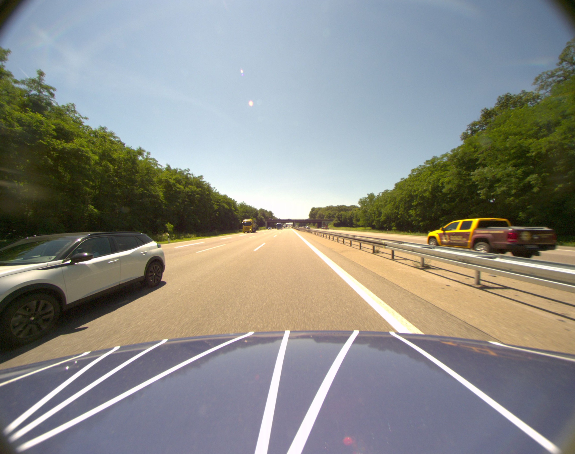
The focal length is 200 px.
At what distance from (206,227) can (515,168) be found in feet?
174

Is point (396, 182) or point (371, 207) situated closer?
point (396, 182)

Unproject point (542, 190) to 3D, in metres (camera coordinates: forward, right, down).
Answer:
(21.37, 26.81, -3.83)

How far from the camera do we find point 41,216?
18.8m

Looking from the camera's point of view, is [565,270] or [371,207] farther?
[371,207]

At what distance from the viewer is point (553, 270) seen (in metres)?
7.27

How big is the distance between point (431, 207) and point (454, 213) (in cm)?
416

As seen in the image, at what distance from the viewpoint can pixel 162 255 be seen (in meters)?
5.96

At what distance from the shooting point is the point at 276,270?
769 centimetres

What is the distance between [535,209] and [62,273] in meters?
34.1

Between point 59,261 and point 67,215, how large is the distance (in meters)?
25.1

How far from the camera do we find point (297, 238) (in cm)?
2573

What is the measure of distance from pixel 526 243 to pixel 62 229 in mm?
34340

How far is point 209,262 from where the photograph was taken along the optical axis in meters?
10.0

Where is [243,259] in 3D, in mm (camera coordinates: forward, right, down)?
(10616, -2297, 1699)

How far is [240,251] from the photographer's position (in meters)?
13.9

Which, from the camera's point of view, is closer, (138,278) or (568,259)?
(138,278)

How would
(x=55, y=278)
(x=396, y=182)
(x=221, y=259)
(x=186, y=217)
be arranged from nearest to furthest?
1. (x=55, y=278)
2. (x=221, y=259)
3. (x=186, y=217)
4. (x=396, y=182)

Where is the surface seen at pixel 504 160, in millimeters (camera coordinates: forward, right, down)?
(23090, 24637, -7481)

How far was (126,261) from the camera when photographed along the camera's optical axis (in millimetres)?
4611

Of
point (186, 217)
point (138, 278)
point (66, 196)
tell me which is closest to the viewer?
point (138, 278)

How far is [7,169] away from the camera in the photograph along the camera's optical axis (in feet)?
47.3

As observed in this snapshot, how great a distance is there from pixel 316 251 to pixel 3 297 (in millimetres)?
11309
